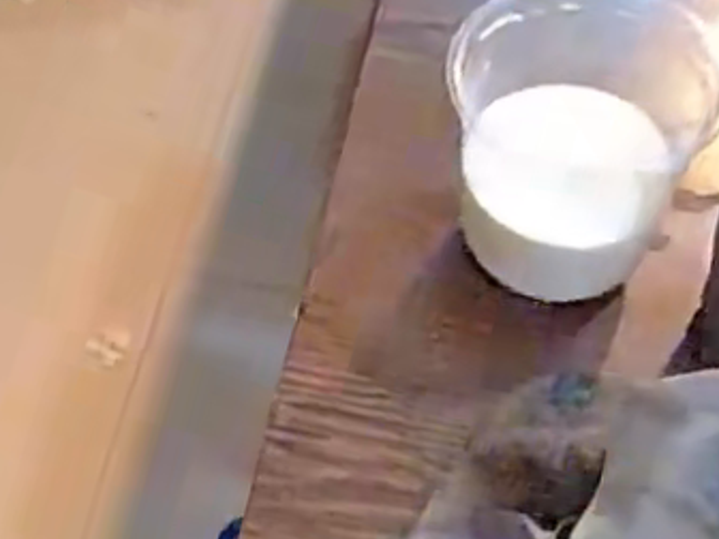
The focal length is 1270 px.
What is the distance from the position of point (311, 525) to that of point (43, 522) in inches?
67.48

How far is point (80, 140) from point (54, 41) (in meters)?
0.178

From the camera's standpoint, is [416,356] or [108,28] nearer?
[416,356]

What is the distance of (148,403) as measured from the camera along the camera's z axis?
2.076m

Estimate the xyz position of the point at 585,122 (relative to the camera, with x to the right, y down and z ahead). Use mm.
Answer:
(80, -53, 464)

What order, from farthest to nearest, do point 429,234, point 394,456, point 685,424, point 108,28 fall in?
1. point 108,28
2. point 429,234
3. point 394,456
4. point 685,424

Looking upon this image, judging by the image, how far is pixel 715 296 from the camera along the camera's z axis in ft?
1.467

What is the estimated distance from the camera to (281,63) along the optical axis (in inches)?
80.44

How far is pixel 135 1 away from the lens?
2033mm

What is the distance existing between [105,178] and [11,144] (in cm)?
16.9

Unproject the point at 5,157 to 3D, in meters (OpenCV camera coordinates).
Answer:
(-0.603, -0.191, 2.119)

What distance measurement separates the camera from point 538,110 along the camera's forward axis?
18.27 inches

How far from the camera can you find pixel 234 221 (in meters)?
2.110

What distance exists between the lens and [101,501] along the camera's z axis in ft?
6.582

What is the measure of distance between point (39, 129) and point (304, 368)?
174.1 centimetres

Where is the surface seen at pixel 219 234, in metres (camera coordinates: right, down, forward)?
(-0.242, -0.061, 2.175)

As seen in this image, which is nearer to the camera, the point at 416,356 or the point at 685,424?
the point at 685,424

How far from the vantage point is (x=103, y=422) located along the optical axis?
6.798ft

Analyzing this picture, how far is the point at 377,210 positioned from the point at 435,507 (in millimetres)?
129

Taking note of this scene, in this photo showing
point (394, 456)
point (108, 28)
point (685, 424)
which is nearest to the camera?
point (685, 424)

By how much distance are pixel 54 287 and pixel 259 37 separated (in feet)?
1.853

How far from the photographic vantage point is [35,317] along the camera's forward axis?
85.98 inches
